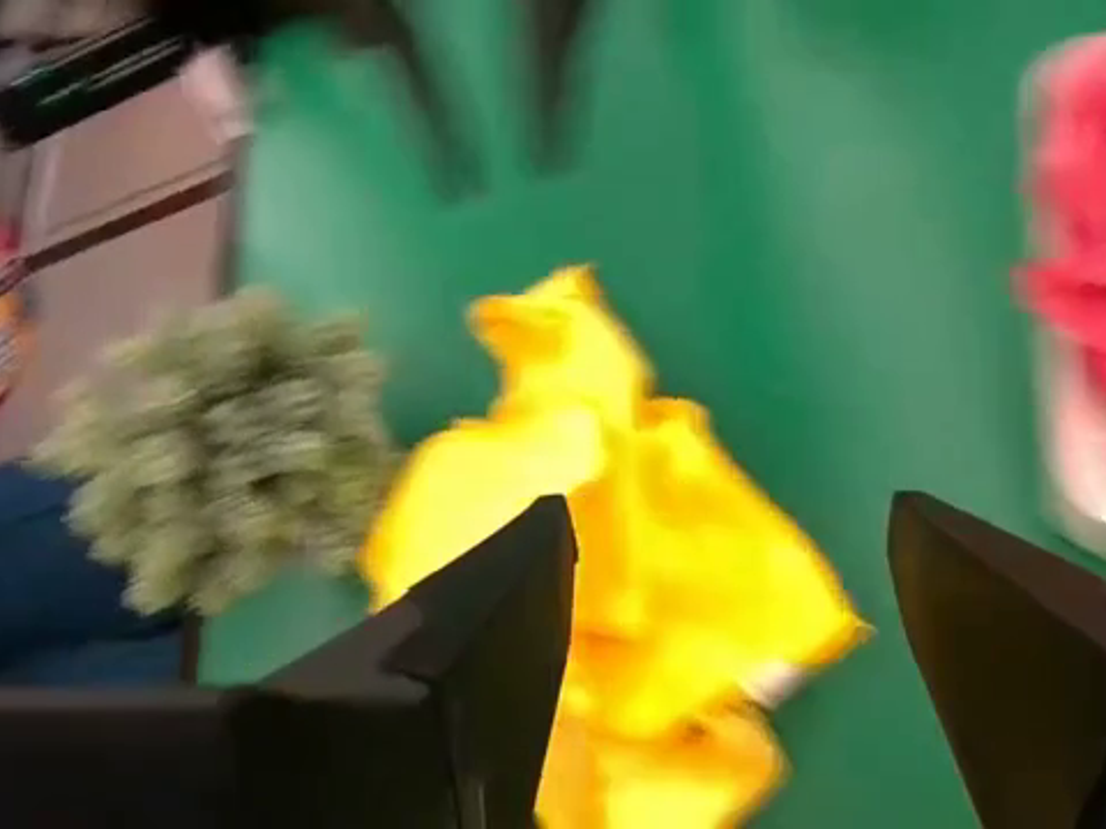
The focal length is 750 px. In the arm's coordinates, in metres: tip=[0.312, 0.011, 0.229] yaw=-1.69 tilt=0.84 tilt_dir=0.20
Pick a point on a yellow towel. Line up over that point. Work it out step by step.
Yellow towel: at (614, 553)
Where the gripper would land: (865, 673)
Gap right in the image ~ -0.097 m
Gap up in the image ~ 0.049 m
Image right, in the arm's axes = (cos(yaw), sin(yaw)) = (cos(-1.69), sin(-1.69)) = (-0.119, -0.993)
Image up, in the arm's axes = (-sin(yaw), cos(yaw)) = (0.993, -0.119)
Move = gap right * image right + gap up * image up = -0.097 * (-0.119, -0.993) + 0.049 * (0.993, -0.119) = (0.060, 0.090) m
New position = tip + move = (0.312, 0.011) + (0.060, 0.090) = (0.372, 0.101) m
Length of the move = sqrt(0.060**2 + 0.090**2) = 0.108 m
Lined up before the move (within 0.02 m)? 0.108 >= 0.02, so no
